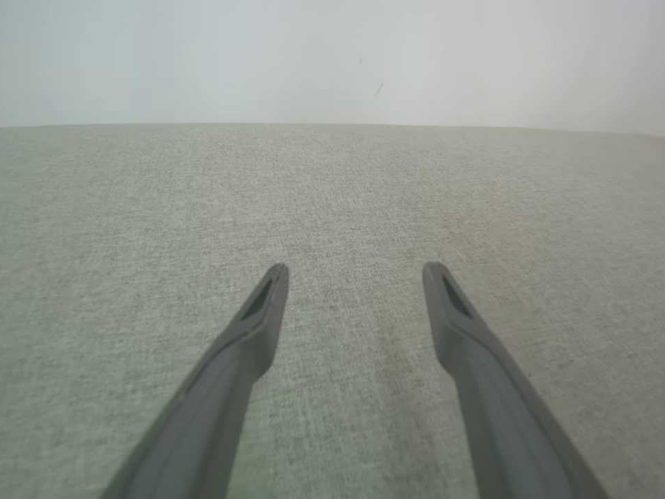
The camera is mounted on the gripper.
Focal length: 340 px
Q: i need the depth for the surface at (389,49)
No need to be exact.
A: 461 millimeters or so.
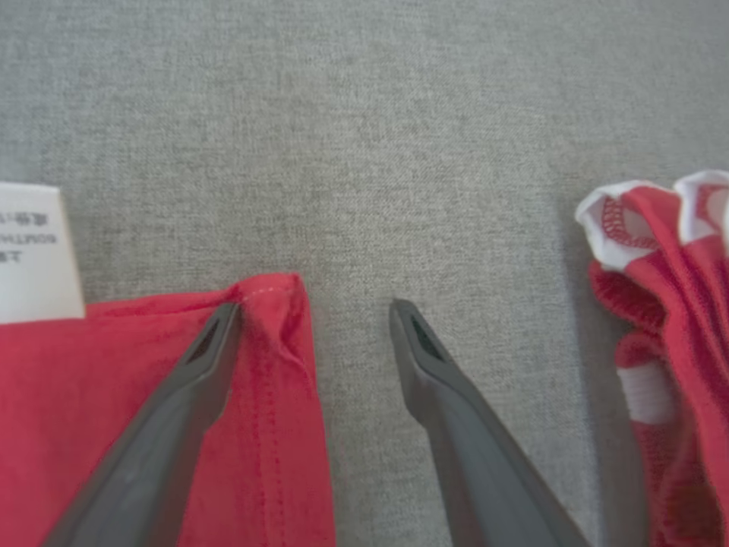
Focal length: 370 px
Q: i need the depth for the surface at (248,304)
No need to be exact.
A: 97 millimeters or so.
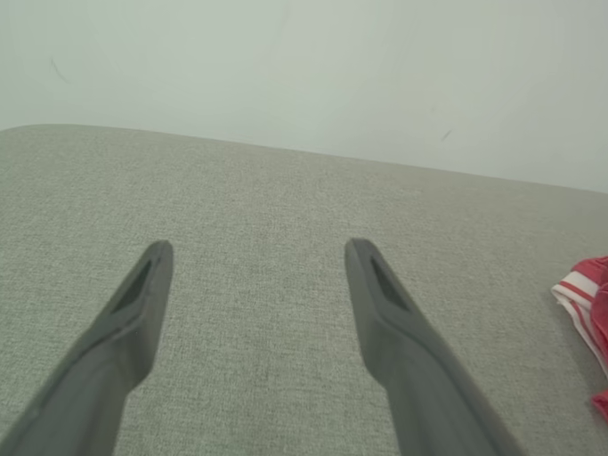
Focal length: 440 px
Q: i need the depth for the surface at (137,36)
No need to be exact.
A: 578 millimeters or so.
